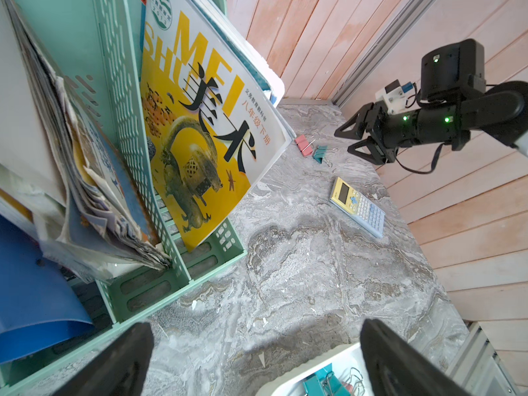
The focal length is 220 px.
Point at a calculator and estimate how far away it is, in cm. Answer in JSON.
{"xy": [368, 215], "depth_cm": 55.8}
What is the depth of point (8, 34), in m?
0.142
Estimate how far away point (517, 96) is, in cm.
26.0
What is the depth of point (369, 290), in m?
0.480
